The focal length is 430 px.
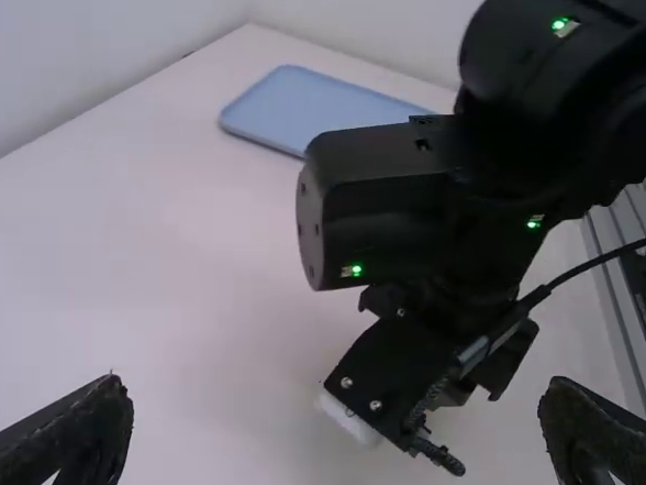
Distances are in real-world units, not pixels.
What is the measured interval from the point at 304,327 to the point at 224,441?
11.5 centimetres

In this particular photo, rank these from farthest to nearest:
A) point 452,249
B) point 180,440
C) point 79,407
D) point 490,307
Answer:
point 180,440
point 490,307
point 452,249
point 79,407

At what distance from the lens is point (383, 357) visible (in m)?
0.24

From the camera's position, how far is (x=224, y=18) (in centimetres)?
83.5

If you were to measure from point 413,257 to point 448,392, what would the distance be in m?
0.13

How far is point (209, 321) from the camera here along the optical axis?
357mm

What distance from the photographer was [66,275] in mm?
361

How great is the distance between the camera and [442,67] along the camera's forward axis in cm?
83.8

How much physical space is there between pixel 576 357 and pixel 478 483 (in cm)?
18.6

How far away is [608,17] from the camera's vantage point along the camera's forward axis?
0.439ft

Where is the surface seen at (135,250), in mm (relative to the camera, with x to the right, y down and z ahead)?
(-172, 7, 395)

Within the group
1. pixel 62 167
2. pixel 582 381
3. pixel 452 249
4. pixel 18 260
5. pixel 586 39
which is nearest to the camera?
pixel 586 39

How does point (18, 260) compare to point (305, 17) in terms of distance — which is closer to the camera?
point (18, 260)

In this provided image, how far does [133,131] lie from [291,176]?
0.666 feet

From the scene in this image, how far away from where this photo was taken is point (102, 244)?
0.39 m

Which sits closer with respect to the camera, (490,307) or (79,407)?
(79,407)

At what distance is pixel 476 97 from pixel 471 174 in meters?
0.03

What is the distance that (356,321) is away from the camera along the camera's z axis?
0.39 m

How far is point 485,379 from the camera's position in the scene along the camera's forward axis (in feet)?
0.80

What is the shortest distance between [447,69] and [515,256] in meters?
0.74

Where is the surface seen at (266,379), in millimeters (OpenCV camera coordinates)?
(-44, 106, 331)

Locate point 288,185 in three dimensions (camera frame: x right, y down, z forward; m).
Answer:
(-0.041, -0.069, 0.518)

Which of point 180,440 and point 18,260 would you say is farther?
point 18,260
